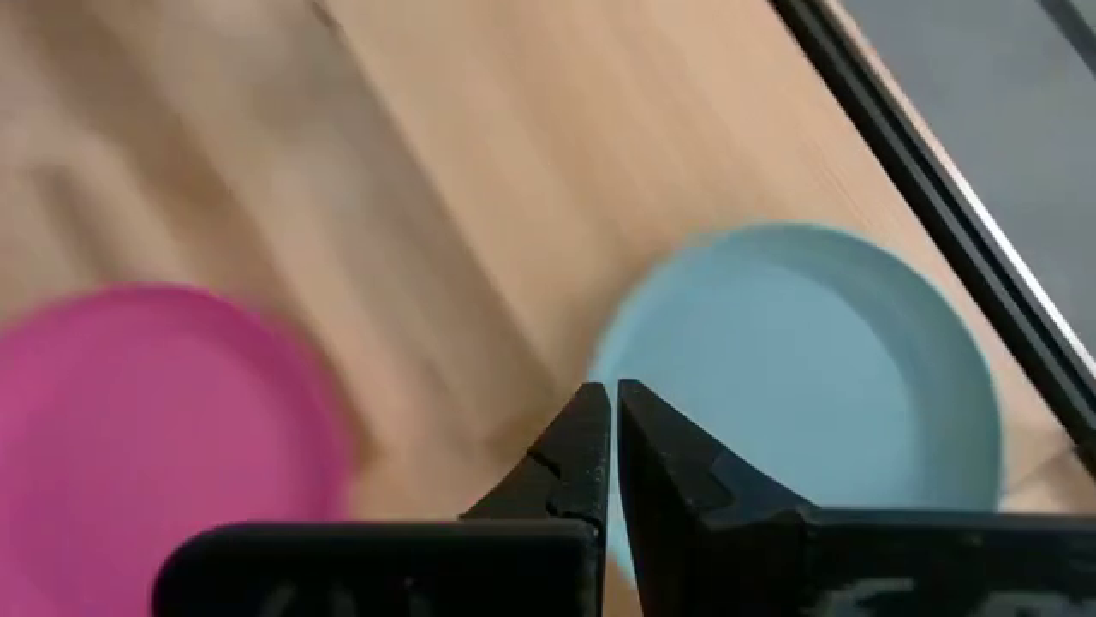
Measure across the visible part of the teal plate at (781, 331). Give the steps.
Real span ≈ 16.7 cm
Edge pixels: (650, 275), (1000, 453)
Span in pixels = √((1000 - 650)² + (453 - 275)²) = 393 px
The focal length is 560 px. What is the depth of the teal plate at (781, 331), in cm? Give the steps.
Distance from the camera = focal length × real span / span in pixels = 560 × 16.7 / 393 = 23.8 cm
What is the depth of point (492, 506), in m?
0.061
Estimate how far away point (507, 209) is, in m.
0.266
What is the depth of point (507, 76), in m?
0.274
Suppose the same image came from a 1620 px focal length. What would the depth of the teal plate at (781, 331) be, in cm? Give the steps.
Distance from the camera = focal length × real span / span in pixels = 1620 × 16.7 / 393 = 68.8 cm
